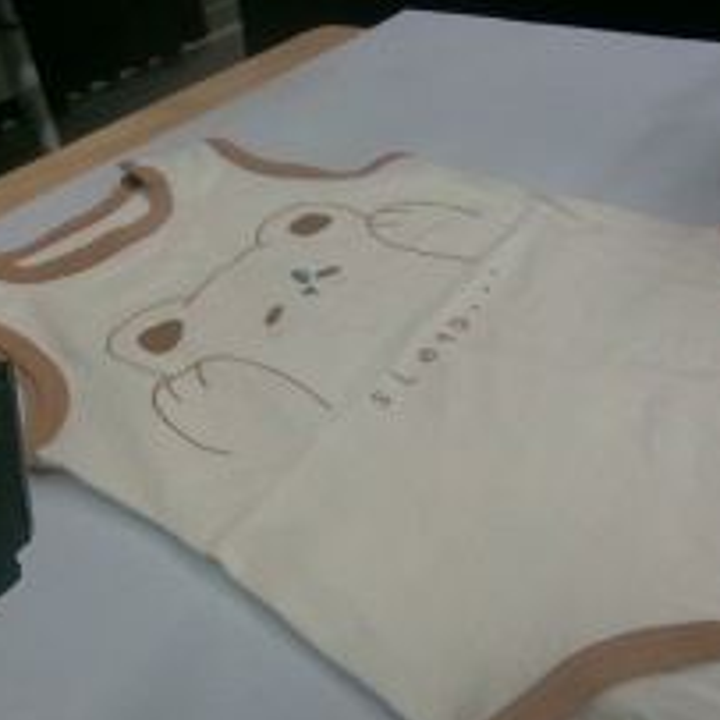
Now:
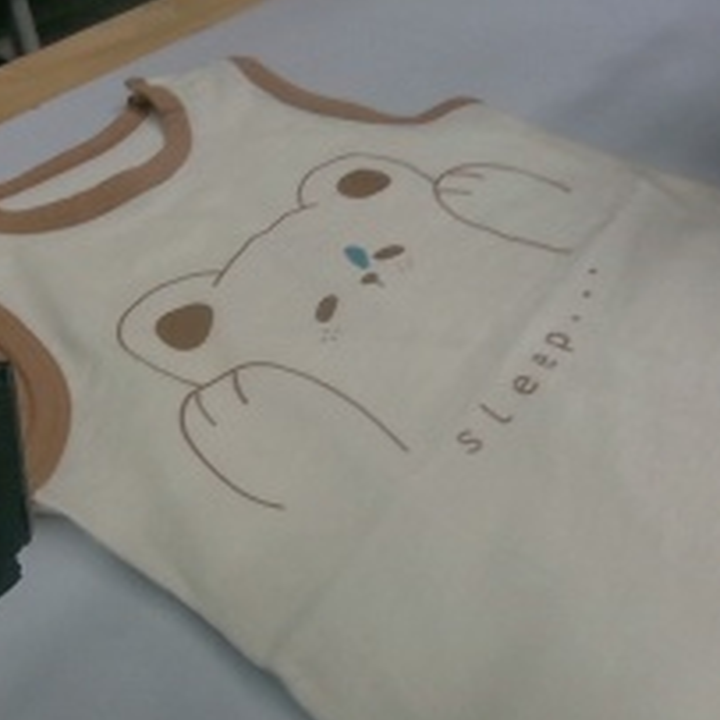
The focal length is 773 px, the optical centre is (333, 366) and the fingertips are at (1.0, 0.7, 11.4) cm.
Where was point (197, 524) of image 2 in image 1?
[163, 467]
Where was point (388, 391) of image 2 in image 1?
[318, 369]
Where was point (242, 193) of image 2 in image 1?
[211, 239]
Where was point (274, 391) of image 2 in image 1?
[228, 375]
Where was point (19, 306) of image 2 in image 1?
[31, 333]
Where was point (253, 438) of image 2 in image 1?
[210, 408]
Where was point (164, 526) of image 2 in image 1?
[138, 470]
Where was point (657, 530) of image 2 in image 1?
[525, 449]
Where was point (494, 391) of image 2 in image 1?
[403, 362]
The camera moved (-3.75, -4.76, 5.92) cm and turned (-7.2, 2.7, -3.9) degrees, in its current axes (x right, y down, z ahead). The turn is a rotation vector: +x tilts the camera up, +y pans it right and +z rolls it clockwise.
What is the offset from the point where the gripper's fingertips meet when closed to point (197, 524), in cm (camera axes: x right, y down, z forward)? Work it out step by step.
Match in image 1: (163, 467)
Lens distortion: small
Corrected for the turn = (163, 467) rotated by (7.2, -2.7, 3.9) degrees = (123, 357)
Disparity in y = 357 − 524 = -167 px
Pixels from centre = 357 − 366 = -9 px
Depth = (focal length × move down − pixels from centre × move ahead) ÷ disparity = (773 × (-4.76) − (-9) × 5.92) ÷ (-167) = (-3679.48 − (-53.28)) ÷ (-167) = -3626.2 ÷ (-167) = 21.7 cm
Right of the camera = (x − centre x) × depth ÷ focal length = (197 − 333) × 21.7 ÷ 773 = -3.8 cm
Down from the camera = (y − centre y) × depth ÷ focal length = (524 − 366) × 21.7 ÷ 773 = 4.4 cm
From the fingertips = (right, down, depth) − fingertips = (-3.8, 4.4, 21.7) − (1.0, 0.7, 11.4) = (-4.8, 3.7, 10.3) cm
Is that point where the fingertips would close? no
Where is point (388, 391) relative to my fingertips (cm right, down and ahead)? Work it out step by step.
Match in image 1: (318, 369)
Lens distortion: small
Corrected for the turn = (318, 369) rotated by (7.2, -2.7, 3.9) degrees = (284, 269)
Disparity in y = 269 − 391 = -122 px
Pixels from centre = 269 − 366 = -97 px
Depth = (focal length × move down − pixels from centre × move ahead) ÷ disparity = (773 × (-4.76) − (-97) × 5.92) ÷ (-122) = (-3679.48 − (-574.24)) ÷ (-122) = -3105.24 ÷ (-122) = 25.5 cm
Right of the camera = (x − centre x) × depth ÷ focal length = (388 − 333) × 25.5 ÷ 773 = 1.8 cm
Down from the camera = (y − centre y) × depth ÷ focal length = (391 − 366) × 25.5 ÷ 773 = 0.8 cm
From the fingertips = (right, down, depth) − fingertips = (1.8, 0.8, 25.5) − (1.0, 0.7, 11.4) = (0.8, 0.1, 14.1) cm
Is that point where the fingertips would close? no
